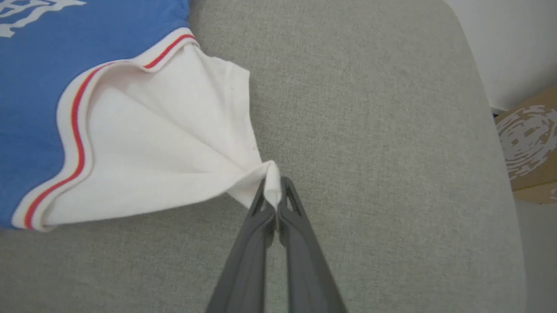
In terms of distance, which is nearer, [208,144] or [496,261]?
[208,144]

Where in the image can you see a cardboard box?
[531,144]

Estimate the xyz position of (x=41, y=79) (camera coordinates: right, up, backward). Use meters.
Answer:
(-0.156, 0.051, -0.137)

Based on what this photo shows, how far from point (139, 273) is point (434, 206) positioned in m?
0.219

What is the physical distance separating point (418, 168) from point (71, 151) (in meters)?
0.246

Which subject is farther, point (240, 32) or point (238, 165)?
point (240, 32)

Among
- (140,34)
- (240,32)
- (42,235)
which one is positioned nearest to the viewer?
(42,235)

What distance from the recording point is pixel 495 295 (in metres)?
0.155

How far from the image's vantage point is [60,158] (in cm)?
12.3

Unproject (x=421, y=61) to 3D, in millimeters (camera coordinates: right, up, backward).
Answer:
(151, 101, -231)

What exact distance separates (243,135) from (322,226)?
3.24 inches

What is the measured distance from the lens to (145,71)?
151 millimetres

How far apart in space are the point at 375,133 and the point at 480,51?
590mm

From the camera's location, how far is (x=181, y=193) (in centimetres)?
12.7

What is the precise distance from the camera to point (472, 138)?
206mm

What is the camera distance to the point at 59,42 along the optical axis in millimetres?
149

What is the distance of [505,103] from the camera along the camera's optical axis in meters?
0.627

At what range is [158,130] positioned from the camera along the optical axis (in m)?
0.136
